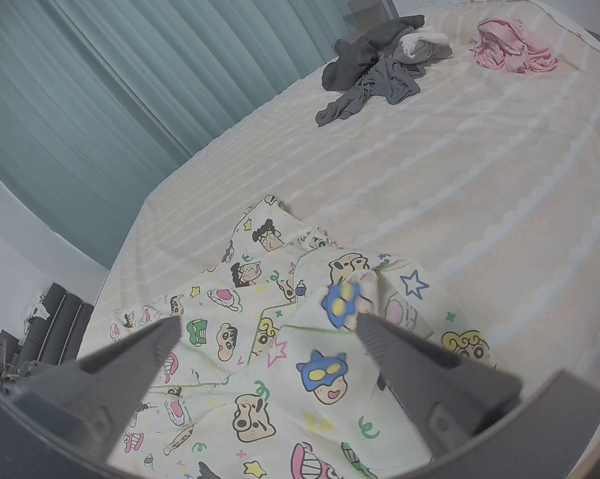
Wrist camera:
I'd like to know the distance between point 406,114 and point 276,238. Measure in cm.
About 34 centimeters, straight-line.
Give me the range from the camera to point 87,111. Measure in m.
Close to 0.83 meters.
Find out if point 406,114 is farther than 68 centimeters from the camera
No
